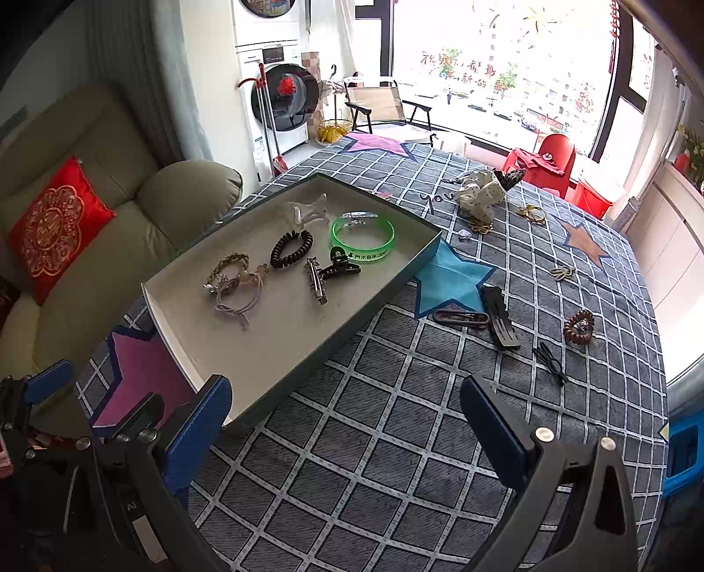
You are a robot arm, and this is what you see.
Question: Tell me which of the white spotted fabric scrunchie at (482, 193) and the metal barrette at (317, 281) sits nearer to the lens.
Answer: the metal barrette

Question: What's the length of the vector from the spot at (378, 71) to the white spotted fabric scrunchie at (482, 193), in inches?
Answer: Approximately 80.7 inches.

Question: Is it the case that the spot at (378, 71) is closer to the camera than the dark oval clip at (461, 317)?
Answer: no

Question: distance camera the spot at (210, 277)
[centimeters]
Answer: The spot at (210, 277) sits about 28.6 centimeters away.

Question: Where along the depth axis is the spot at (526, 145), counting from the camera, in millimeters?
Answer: 1523 millimeters or so.

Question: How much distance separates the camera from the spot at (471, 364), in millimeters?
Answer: Depth: 225 millimeters.

